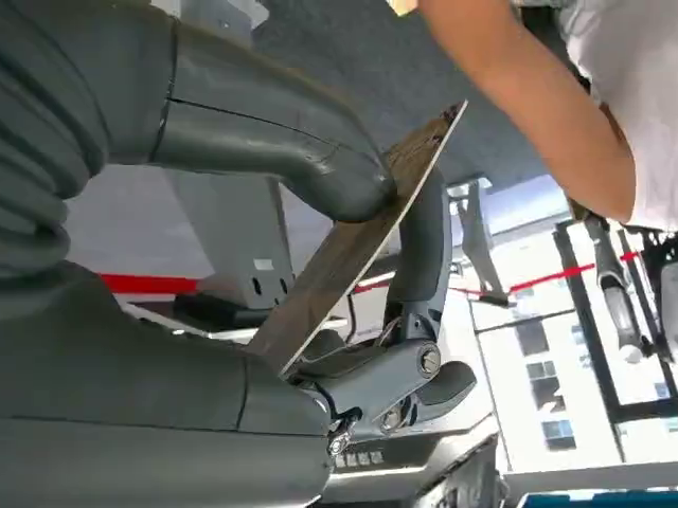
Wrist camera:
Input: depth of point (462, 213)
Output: 3.44 m.
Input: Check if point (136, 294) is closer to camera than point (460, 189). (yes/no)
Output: Yes.
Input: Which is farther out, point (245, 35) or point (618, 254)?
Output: Point (618, 254).
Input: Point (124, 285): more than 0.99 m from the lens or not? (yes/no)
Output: Yes.
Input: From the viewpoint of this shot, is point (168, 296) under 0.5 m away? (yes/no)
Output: No.
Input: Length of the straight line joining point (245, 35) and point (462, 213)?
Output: 2.40 m.
